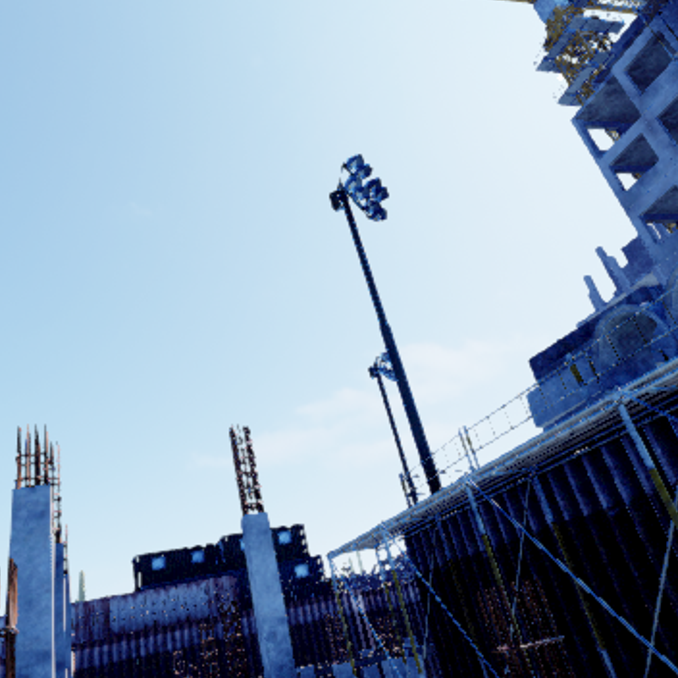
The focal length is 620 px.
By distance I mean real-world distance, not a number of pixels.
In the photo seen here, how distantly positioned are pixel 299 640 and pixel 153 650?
8651 mm

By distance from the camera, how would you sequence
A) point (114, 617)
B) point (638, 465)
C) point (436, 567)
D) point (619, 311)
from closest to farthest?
point (638, 465)
point (619, 311)
point (436, 567)
point (114, 617)

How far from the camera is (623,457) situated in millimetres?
10886

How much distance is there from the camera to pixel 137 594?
3841 centimetres

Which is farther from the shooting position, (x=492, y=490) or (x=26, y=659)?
(x=492, y=490)

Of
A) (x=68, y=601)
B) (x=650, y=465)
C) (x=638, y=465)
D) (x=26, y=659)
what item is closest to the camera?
(x=650, y=465)

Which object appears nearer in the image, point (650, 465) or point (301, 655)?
point (650, 465)

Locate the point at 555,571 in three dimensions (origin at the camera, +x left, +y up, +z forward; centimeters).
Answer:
(-391, -424, 1246)

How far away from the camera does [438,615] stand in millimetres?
16462

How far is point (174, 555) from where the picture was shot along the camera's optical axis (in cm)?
4481

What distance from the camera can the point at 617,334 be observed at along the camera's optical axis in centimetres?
1178

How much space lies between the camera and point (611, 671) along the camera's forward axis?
1120 centimetres

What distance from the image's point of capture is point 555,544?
41.1 feet

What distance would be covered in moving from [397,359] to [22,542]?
1198 cm

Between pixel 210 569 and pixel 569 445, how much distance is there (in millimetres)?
39314

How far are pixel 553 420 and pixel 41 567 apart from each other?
12837 millimetres

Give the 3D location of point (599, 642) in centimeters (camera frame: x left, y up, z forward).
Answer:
(-424, -499, 1136)

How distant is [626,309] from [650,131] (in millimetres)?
31680

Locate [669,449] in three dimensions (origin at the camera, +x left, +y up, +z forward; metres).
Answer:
(-4.82, -1.58, 10.03)

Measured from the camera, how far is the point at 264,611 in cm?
1507

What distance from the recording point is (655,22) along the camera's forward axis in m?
36.4

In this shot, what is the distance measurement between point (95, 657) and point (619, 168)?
43.1 m

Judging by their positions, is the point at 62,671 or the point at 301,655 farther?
the point at 301,655
